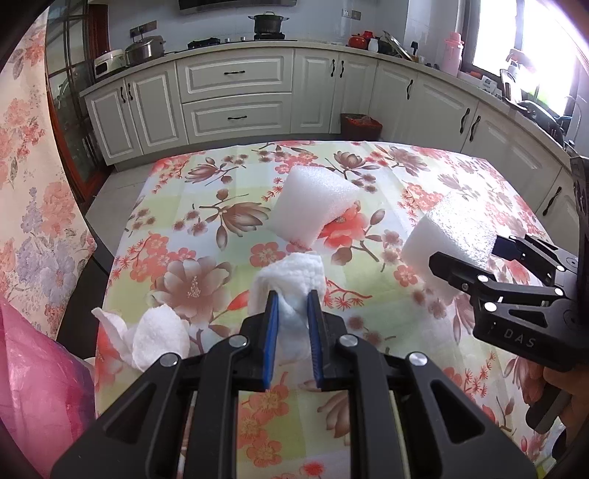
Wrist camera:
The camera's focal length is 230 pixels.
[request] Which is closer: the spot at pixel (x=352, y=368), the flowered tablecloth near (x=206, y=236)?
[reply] spot at pixel (x=352, y=368)
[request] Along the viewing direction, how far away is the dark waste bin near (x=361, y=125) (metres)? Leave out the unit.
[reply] 1.272
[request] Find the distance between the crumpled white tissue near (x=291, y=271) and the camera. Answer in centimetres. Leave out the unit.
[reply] 12.0
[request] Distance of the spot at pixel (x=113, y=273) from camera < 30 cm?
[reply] yes
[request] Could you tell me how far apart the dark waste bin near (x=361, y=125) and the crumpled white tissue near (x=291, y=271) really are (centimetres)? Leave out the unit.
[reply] 144.8
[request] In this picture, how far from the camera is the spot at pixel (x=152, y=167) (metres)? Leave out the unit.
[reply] 0.306
